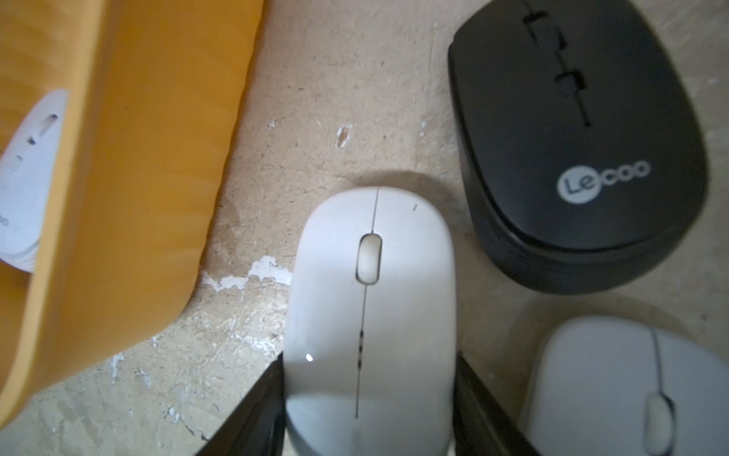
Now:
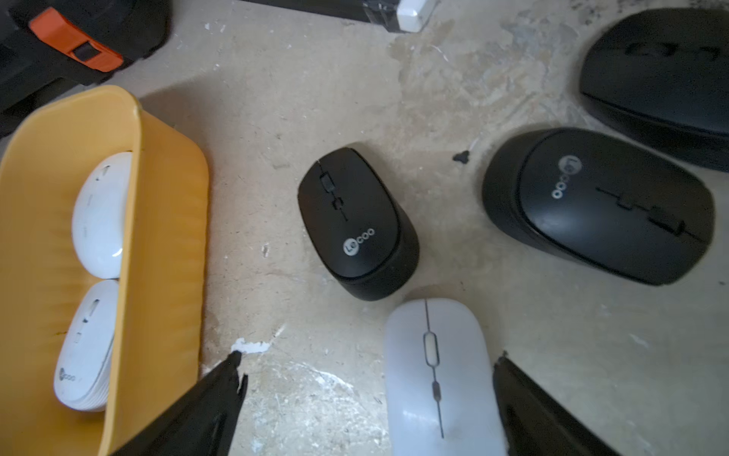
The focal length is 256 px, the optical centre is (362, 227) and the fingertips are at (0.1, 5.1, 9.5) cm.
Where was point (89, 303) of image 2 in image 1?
[40, 117]
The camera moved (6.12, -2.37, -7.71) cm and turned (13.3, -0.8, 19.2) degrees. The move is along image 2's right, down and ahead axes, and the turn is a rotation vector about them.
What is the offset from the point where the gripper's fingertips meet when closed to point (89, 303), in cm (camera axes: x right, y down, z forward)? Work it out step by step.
Match in image 1: (40, 117)
Lens distortion: small
With the camera's turn undone = (40, 117) rotated by (-13.3, 0.8, -19.2) degrees = (48, 286)
Disparity in x = 48 - 89 = -41 px
Pixels from centre = 48 - 362 = -314 px
Depth = (focal length · move right - pixels from centre · move ahead) / disparity = (256 · 6.12 - (-314) · (-7.71)) / (-41) = (1566.72 - 2420.94) / (-41) = -854.22 / (-41) = 20.8 cm
Right of the camera ≈ -22.3 cm
Down from the camera ≈ 5.8 cm
Offset = (right, down, depth) - fingertips = (-22.3, 5.8, 20.8) - (0.1, 5.1, 9.5) = (-22.4, 0.7, 11.3) cm
Between the fingers? no
